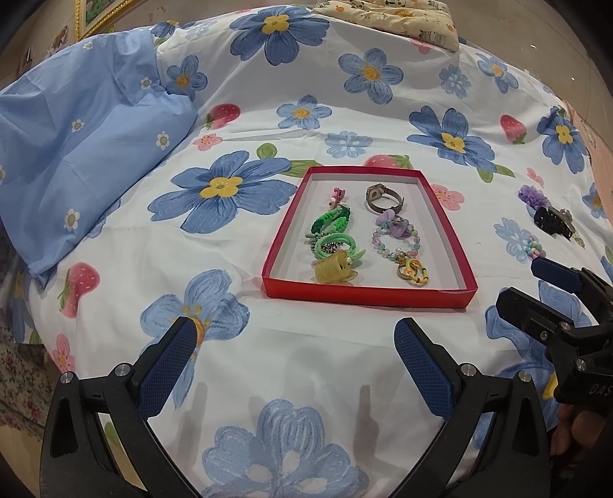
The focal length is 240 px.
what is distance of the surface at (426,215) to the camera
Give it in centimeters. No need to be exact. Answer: 32cm.
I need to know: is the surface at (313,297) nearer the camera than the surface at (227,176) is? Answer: Yes.
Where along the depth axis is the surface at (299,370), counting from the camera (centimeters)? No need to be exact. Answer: 15cm.
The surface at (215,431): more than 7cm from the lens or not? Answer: Yes.
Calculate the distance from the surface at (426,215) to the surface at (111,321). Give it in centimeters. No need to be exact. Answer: 45cm.
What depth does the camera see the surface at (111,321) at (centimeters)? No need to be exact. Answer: 21cm.
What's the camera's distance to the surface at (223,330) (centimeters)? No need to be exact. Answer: 17cm.
